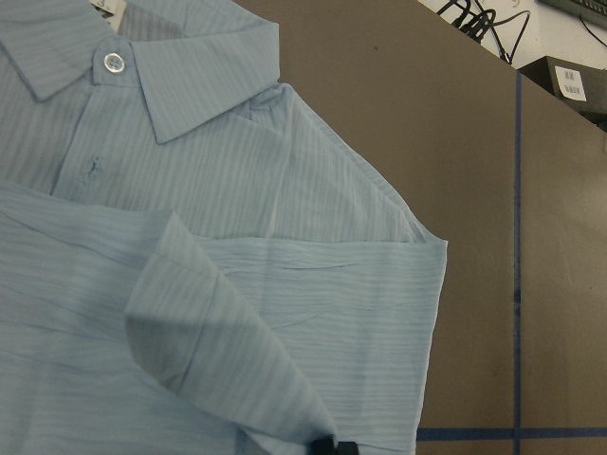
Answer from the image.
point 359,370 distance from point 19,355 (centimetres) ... 22
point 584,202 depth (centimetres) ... 57
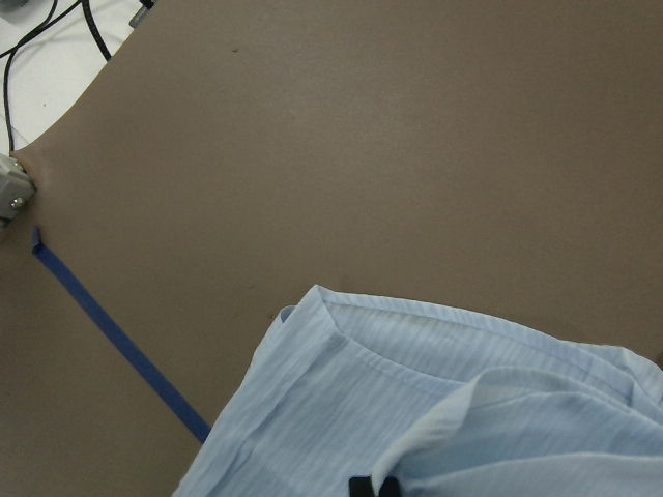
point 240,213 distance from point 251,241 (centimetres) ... 2
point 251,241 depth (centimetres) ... 28
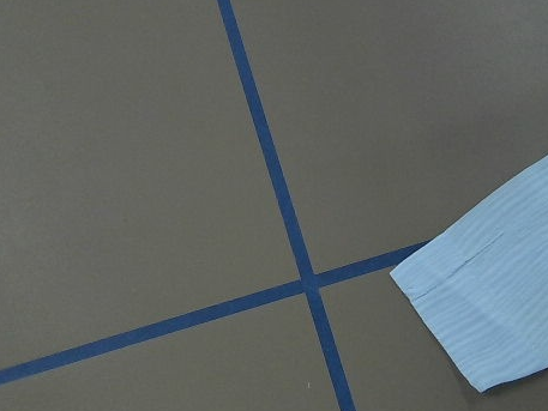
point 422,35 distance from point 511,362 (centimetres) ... 25
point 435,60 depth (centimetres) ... 42
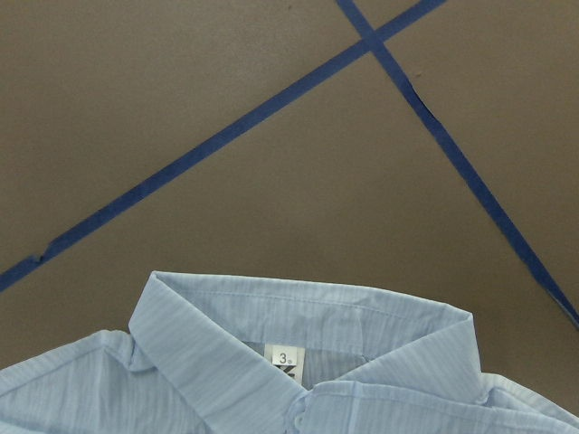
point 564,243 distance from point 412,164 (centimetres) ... 11
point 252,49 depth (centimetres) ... 29
